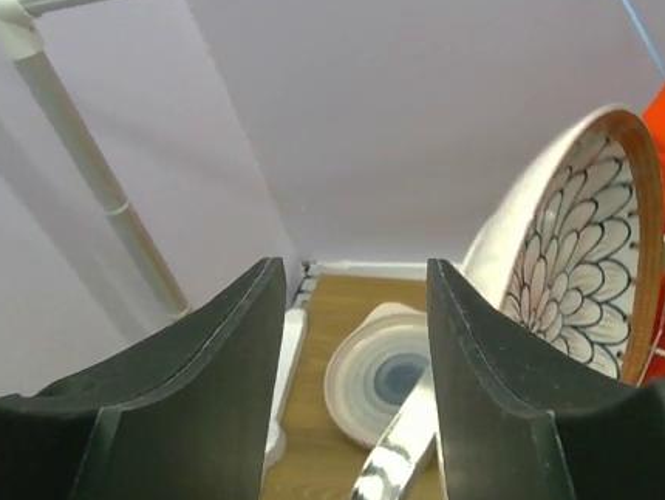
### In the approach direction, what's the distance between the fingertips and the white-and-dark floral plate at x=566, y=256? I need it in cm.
8.8

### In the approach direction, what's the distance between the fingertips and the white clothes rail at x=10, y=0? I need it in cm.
23.7

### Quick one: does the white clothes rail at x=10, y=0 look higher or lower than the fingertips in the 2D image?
higher

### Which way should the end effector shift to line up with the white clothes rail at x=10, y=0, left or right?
left

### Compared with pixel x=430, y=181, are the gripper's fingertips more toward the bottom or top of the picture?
bottom

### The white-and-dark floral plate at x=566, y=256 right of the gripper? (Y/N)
Y

